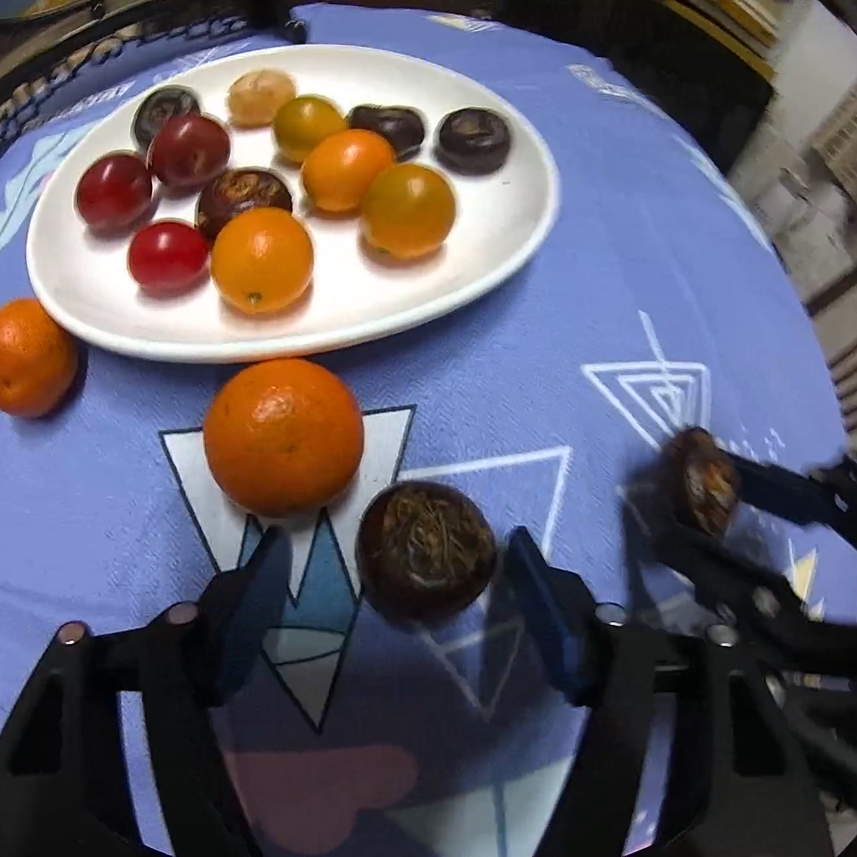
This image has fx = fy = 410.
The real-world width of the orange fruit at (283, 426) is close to 4 cm.
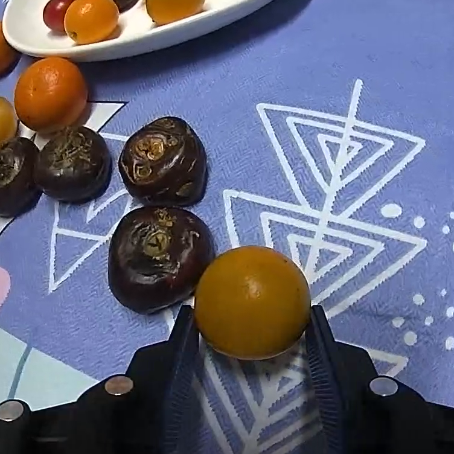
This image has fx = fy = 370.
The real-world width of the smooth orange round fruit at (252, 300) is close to 3 cm.
